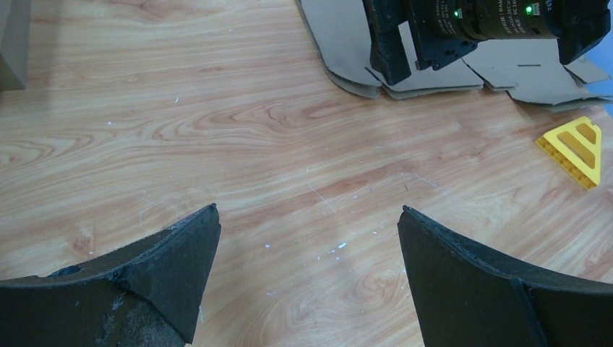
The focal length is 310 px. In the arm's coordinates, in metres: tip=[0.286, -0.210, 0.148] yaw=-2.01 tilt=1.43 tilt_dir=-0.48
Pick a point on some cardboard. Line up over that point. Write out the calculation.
Cardboard: at (335, 18)
Going straight down, the gripper lands at: (268, 276)
Gap right in the picture: about 0.065 m
Gap up in the picture: about 0.359 m
Picture right, in the arm's axes = (cos(yaw), sin(yaw)) = (cos(-2.01), sin(-2.01)) = (-0.425, -0.905)
Picture up, in the arm's axes = (-sin(yaw), cos(yaw)) = (0.905, -0.425)
Move = gap right * picture right + gap up * picture up = 0.065 * (-0.425, -0.905) + 0.359 * (0.905, -0.425) = (0.297, -0.211) m
Goal = tip + move = (0.286, -0.210) + (0.297, -0.211) = (0.583, -0.421) m
Distance to move = sqrt(0.297^2 + (-0.211)^2) = 0.364 m
Lined up before the move (within 0.02 m)? 0.364 >= 0.02, so no
